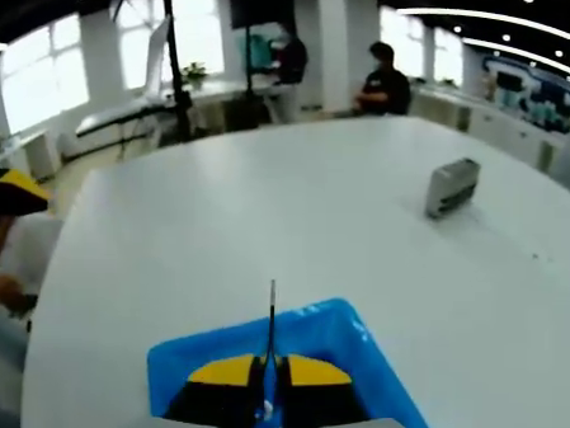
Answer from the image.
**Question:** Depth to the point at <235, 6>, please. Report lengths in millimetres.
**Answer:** 1443 millimetres.

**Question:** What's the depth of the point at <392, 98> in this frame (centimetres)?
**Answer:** 181.3 centimetres.

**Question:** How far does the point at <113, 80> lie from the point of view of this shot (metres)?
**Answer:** 2.857 metres.

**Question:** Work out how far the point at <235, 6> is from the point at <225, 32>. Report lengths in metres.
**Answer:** 2.238 metres.

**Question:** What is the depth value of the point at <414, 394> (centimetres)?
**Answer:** 14.2 centimetres.

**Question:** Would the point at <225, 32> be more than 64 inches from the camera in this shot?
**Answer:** Yes.

